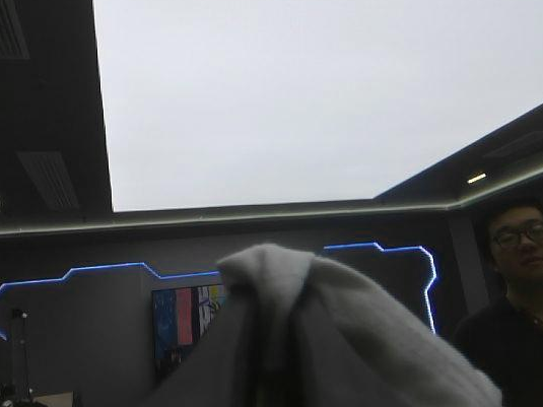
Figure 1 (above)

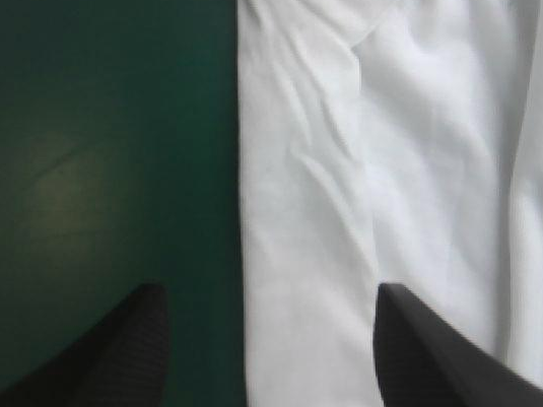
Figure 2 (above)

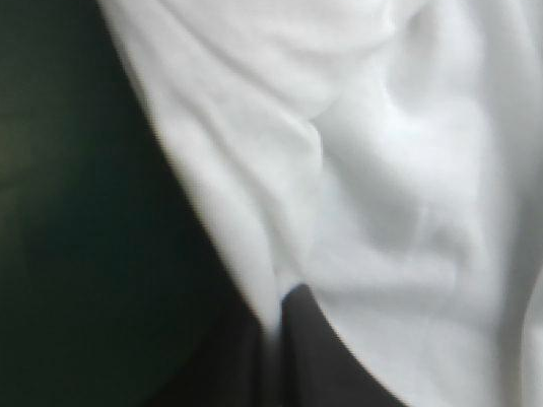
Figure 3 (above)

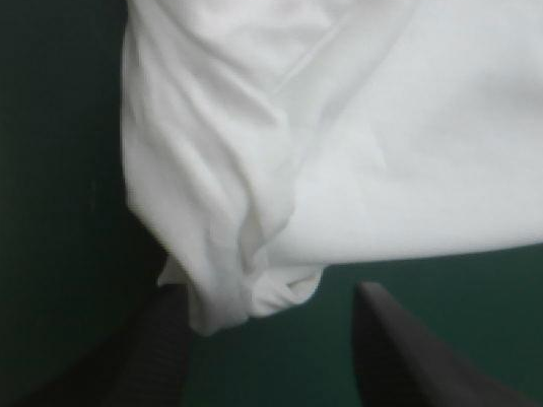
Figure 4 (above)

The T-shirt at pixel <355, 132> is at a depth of 0.15 m.
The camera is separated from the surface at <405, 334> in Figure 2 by 0.10 m.
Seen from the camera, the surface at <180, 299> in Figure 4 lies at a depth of 0.11 m.
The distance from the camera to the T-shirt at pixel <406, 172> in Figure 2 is 0.18 m.
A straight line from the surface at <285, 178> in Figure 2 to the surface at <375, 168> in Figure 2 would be 0.03 m long.
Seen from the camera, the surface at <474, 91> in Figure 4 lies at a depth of 0.16 m.
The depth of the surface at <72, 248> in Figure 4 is 0.16 m.
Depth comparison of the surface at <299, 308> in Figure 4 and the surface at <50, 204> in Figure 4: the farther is the surface at <299, 308> in Figure 4.
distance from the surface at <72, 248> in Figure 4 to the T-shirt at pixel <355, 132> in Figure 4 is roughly 0.10 m
